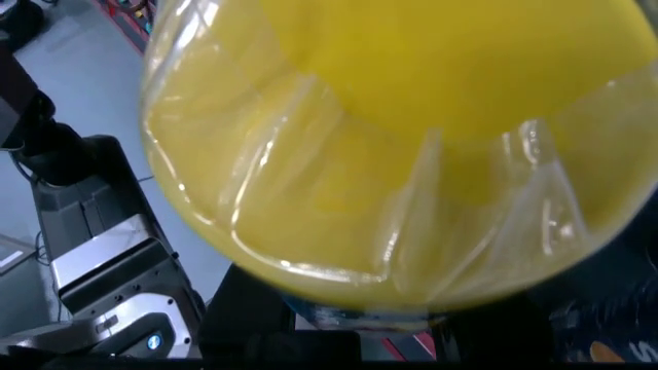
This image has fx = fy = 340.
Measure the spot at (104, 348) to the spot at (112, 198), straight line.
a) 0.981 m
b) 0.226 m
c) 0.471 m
b
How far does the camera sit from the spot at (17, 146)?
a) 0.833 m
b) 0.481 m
b
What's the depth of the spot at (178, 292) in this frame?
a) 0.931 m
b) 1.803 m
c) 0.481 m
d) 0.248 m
c
